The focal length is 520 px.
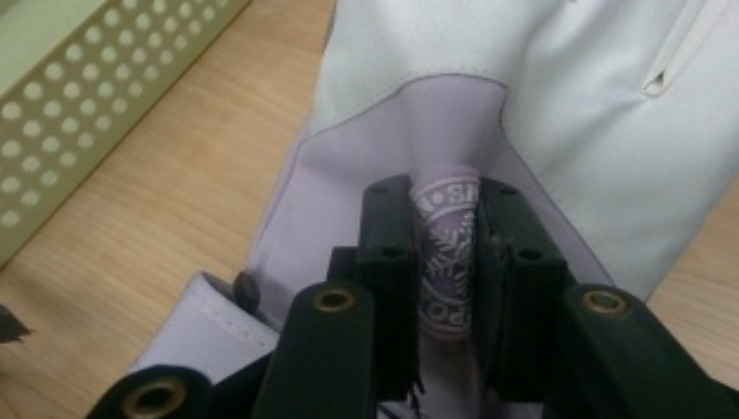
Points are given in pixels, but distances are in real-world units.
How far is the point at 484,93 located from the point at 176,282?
0.24 metres

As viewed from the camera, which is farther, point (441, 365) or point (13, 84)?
point (13, 84)

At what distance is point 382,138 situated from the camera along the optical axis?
0.348 feet

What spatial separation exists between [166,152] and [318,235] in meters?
0.24

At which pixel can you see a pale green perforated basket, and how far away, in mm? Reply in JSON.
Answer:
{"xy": [65, 69], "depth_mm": 287}

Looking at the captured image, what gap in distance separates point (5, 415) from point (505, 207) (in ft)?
0.96

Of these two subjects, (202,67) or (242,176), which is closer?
(242,176)

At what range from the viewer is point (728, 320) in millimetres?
234

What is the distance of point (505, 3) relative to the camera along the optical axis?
0.09m

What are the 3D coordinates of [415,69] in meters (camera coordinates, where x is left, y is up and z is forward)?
(-0.009, 0.026, 0.095)

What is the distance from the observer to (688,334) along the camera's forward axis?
0.23 metres

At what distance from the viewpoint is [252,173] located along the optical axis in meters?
0.32

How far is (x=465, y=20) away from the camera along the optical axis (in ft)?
0.31

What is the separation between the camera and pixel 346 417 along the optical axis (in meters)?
0.05

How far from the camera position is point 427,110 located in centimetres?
9.5

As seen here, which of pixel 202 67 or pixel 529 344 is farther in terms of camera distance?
pixel 202 67

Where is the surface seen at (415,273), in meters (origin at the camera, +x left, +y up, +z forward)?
(-0.007, -0.009, 0.075)

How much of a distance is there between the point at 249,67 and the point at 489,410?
1.044ft
